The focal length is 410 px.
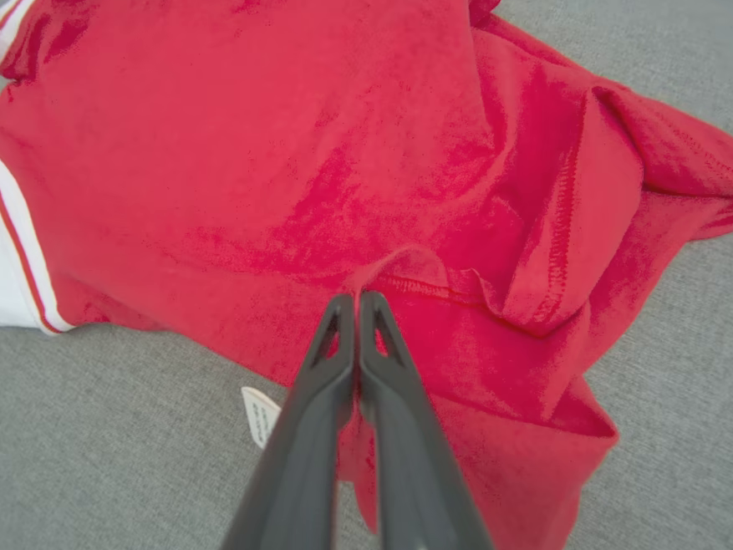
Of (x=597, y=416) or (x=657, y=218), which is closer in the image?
(x=597, y=416)

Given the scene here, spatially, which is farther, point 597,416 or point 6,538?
point 6,538

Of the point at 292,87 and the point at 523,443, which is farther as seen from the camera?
the point at 292,87

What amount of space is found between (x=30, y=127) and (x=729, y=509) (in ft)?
1.270

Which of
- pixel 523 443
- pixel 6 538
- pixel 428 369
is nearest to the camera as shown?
pixel 523 443

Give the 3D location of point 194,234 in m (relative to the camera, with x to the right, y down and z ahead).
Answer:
(-0.085, -0.020, 0.198)

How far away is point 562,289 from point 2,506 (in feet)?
0.915

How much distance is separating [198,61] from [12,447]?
22.4 centimetres

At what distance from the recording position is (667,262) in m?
0.178

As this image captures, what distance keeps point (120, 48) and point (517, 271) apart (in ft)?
0.795

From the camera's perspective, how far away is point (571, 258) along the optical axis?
0.156 meters

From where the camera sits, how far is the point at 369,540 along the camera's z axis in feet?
0.548

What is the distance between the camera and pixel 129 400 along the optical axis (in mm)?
188

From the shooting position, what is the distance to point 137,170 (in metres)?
0.210

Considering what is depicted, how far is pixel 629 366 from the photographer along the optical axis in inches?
7.09

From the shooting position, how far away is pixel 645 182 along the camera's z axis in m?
0.186

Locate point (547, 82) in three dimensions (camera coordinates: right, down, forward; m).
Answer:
(0.086, -0.091, 0.198)

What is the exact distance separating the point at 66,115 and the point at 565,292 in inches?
10.57

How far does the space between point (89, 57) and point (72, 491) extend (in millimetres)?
232

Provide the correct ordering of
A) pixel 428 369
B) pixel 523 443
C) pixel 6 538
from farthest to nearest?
pixel 6 538 > pixel 428 369 > pixel 523 443

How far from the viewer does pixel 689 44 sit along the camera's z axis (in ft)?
0.778

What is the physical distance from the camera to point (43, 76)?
22.1cm

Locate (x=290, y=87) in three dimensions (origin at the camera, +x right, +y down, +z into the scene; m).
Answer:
(-0.040, -0.098, 0.212)
